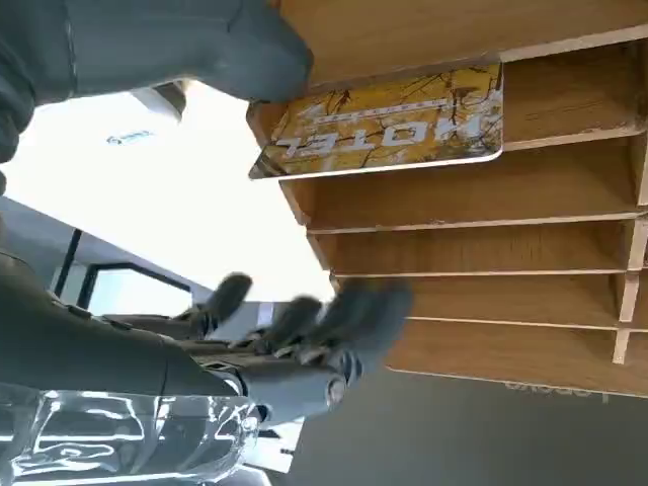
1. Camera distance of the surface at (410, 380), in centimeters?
33.8
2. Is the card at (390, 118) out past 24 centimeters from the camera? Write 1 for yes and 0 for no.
0
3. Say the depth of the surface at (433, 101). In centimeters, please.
10.0
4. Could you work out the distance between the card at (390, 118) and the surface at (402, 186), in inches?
2.3
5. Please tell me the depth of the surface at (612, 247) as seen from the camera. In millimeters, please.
144
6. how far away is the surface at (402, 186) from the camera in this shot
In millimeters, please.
157
